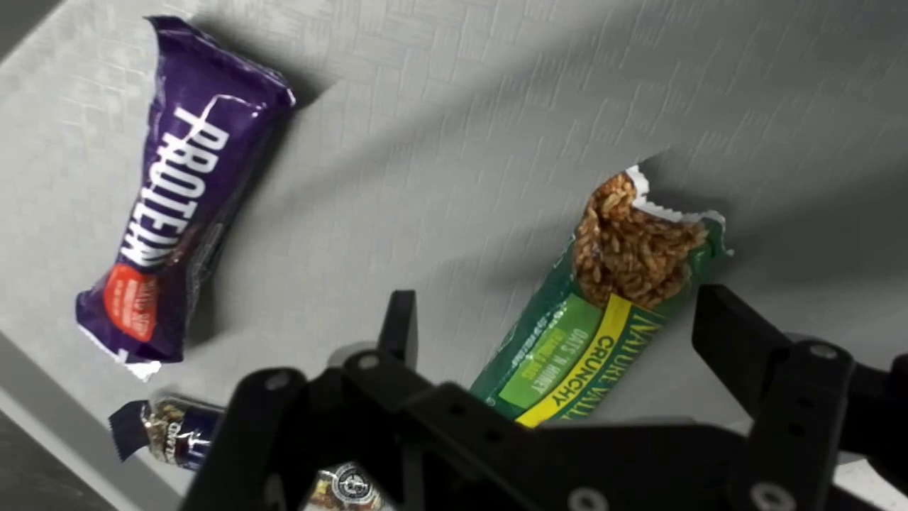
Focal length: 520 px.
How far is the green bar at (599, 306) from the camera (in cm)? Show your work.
Physical size: about 4.1 cm
Opposite edges: (548, 274), (651, 339)
Size in the image = sqrt((651 - 548)^2 + (339 - 274)^2) = 122 px
Distance from the camera = focal length * physical size / size in the image = 520 * 4.1 / 122 = 17.5 cm
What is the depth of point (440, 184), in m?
0.186
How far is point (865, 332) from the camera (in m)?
0.190
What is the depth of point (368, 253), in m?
0.203
